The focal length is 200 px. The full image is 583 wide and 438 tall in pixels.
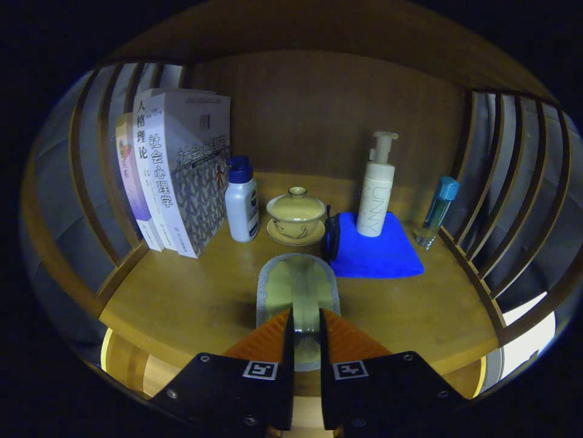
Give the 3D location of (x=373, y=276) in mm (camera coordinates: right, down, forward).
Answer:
(106, 86, 235)

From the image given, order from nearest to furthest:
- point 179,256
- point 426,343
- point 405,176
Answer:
1. point 426,343
2. point 179,256
3. point 405,176

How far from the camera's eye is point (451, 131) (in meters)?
0.24

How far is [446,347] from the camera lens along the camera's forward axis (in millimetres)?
124

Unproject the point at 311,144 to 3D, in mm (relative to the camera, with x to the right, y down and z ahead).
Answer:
(31, -145, 315)

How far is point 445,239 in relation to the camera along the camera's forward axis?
29.9 cm

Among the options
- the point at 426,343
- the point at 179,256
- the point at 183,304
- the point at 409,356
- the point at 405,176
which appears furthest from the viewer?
the point at 405,176

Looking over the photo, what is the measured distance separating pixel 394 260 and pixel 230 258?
227 mm

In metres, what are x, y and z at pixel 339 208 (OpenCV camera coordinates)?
(0.094, -0.024, 0.380)

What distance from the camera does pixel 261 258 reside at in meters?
0.27

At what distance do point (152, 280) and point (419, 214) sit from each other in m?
0.50

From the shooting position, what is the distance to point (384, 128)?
277 millimetres

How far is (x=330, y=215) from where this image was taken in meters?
0.39

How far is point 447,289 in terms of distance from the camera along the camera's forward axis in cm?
20.3

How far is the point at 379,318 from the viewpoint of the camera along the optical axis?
181 mm

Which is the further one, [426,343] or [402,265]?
[402,265]

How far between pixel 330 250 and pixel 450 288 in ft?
0.66

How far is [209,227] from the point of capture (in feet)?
0.97

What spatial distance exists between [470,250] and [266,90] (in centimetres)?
45.3

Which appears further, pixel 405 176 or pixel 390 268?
pixel 405 176

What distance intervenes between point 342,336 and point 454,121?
1.384ft

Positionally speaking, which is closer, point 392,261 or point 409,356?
point 409,356

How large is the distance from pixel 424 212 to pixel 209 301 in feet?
1.41
